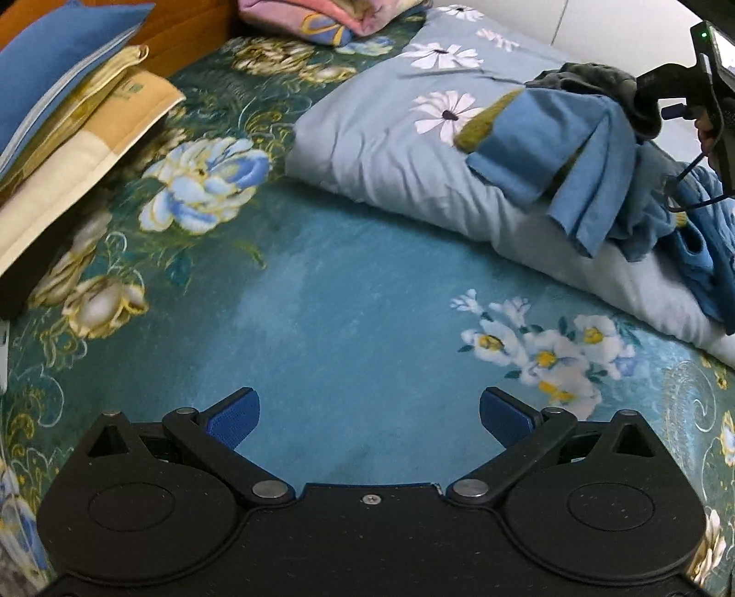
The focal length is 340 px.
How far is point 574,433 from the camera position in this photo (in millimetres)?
82

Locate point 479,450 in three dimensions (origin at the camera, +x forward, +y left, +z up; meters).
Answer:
(0.275, -0.094, -0.130)

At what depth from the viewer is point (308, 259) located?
1.164ft

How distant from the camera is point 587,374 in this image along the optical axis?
0.32 metres

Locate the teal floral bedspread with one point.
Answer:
(349, 312)

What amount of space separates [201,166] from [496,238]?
406 millimetres

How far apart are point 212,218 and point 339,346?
226 mm

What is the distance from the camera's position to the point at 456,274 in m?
0.36

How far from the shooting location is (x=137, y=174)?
40.0 centimetres

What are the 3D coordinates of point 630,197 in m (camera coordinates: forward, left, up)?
(0.292, -0.288, 0.121)

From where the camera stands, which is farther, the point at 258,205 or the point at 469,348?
the point at 258,205

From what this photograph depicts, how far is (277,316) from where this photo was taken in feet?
1.05

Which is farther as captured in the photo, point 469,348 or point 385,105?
point 385,105

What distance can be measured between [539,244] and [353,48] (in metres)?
0.67

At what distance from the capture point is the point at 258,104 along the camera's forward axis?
19.68 inches

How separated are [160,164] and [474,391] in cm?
52.2

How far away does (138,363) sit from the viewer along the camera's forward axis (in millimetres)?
280

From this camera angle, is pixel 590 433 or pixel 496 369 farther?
pixel 496 369
